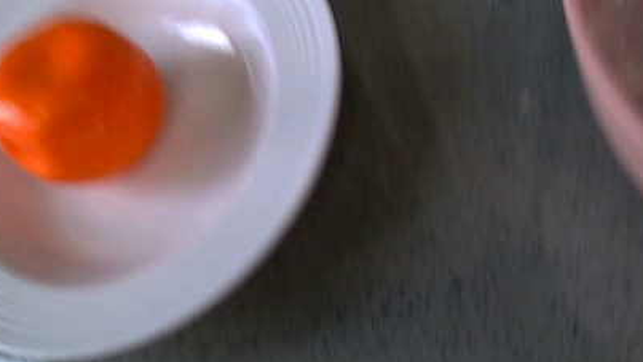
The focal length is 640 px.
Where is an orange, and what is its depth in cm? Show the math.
Location: (72, 96)
Opposite edges: (23, 168), (122, 37)
Size in the image = √((122 − 23)² + (168 − 37)²) = 164 px
True size ≈ 6.8 cm
Depth = focal length × true size ÷ size in the image = 640 × 6.8 ÷ 164 = 26.5 cm
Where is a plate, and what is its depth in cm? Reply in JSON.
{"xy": [48, 271], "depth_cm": 27.1}
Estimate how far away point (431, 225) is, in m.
0.248
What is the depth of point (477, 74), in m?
0.264
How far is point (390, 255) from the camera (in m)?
0.248
